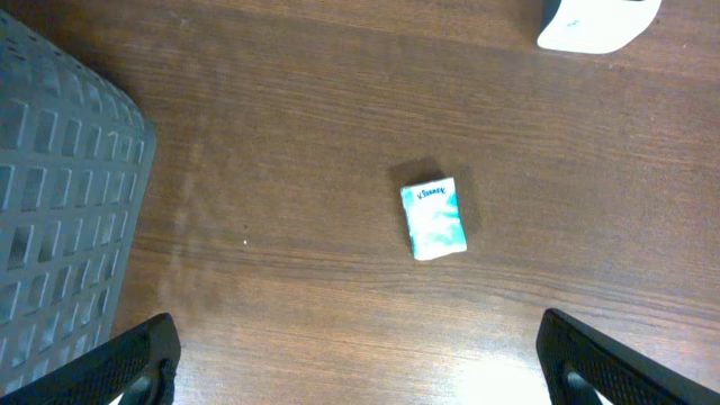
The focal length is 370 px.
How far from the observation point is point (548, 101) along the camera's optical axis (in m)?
0.393

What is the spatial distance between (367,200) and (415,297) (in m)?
0.116

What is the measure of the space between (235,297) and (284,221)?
0.317ft

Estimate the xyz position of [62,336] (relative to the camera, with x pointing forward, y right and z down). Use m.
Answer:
(0.288, -0.238, 0.106)

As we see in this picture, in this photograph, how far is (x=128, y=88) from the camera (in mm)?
384

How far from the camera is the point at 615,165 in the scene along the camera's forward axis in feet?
1.298

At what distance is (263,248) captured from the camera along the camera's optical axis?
388mm

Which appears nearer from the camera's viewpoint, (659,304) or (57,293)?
(57,293)

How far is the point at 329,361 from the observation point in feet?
1.283

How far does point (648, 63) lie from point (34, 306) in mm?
600

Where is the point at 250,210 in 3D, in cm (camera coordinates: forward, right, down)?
(38.8, -11.8, 0.8)

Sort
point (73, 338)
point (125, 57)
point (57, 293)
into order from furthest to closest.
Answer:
point (125, 57) > point (73, 338) > point (57, 293)

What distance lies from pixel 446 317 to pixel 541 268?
0.385 ft

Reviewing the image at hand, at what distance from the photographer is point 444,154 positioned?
392 mm

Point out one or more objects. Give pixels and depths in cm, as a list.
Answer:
- grey basket (56, 203): 24.4 cm

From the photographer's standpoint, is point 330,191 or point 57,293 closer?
point 57,293

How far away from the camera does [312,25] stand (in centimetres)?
38.7

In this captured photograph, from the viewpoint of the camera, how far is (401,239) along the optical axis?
39.2cm
